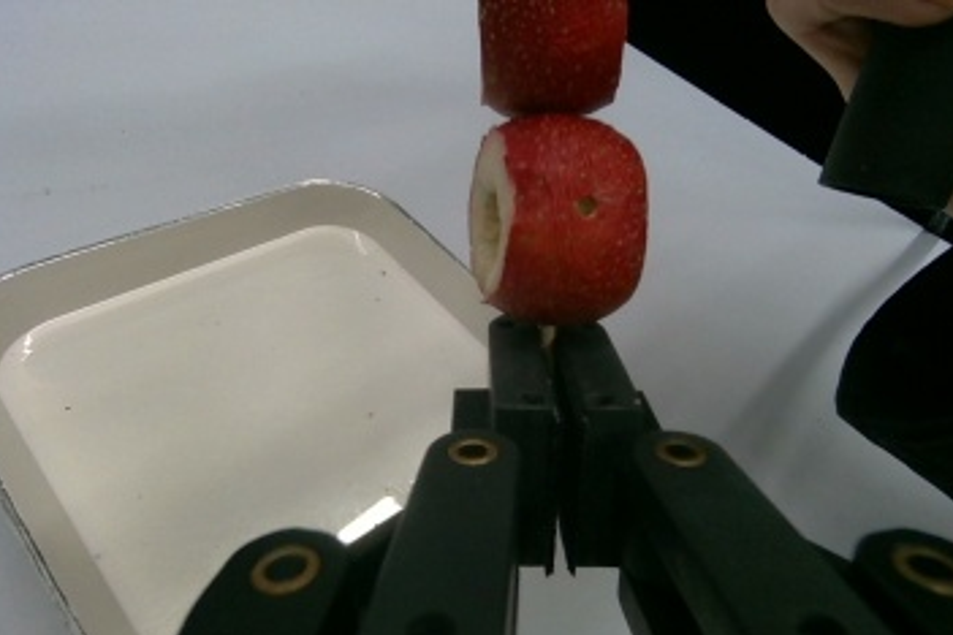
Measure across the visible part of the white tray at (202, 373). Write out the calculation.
True size ≈ 15.0 cm
Edges: (6, 503), (455, 260)
Size in the image = √((455 − 6)² + (503 − 260)²) = 511 px
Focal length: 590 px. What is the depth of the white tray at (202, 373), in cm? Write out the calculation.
Distance = focal length × true size / size in the image = 590 × 15.0 / 511 = 17.3 cm
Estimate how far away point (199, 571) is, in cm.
14.8
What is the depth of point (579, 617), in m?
0.168
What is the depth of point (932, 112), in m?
0.112
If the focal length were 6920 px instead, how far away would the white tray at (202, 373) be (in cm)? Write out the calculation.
Distance = focal length × true size / size in the image = 6920 × 15.0 / 511 = 203.1 cm
